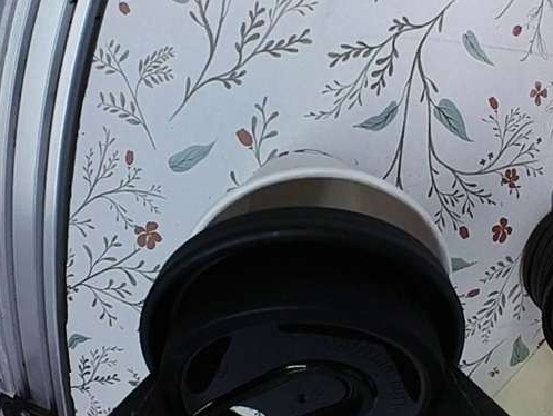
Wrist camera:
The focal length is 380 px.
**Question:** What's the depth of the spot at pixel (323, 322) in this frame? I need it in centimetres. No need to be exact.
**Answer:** 7 cm

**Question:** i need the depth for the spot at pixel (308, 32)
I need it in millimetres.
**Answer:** 187 mm

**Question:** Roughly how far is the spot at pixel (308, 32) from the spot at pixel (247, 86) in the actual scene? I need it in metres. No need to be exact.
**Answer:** 0.04 m

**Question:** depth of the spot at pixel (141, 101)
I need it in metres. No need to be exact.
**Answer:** 0.20 m

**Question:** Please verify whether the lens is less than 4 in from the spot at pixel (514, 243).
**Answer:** no

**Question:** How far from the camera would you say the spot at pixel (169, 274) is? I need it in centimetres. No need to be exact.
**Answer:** 8 cm

